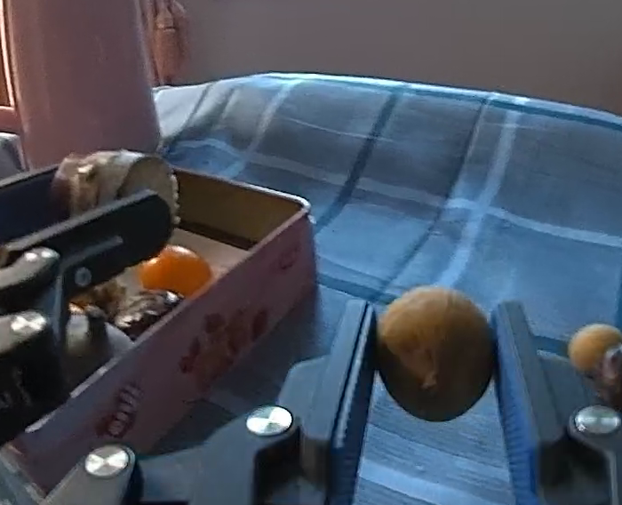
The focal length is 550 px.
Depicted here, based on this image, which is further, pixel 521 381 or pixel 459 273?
pixel 459 273

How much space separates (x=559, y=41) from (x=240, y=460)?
6.534 ft

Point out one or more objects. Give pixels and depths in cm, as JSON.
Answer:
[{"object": "brown fruit", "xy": [435, 353], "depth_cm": 10.5}]

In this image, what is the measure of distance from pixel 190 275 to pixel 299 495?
22.2 centimetres

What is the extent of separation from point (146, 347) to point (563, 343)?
197 mm

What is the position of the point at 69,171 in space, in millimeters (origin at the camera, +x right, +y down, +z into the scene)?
(-78, -23, 161)

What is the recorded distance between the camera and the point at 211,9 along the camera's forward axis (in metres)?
1.140

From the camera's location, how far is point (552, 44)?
167.5 centimetres

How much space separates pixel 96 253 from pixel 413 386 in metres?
0.084

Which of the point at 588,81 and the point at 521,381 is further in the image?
the point at 588,81

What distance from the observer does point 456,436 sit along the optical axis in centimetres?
21.4

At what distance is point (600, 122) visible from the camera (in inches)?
14.12

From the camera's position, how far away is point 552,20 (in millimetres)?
1624

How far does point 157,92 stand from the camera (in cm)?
62.3

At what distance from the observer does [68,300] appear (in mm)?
126

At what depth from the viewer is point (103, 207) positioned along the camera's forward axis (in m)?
0.144

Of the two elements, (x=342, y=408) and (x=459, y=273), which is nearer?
(x=342, y=408)

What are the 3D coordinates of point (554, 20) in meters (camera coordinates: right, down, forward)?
(0.831, -0.804, 1.629)
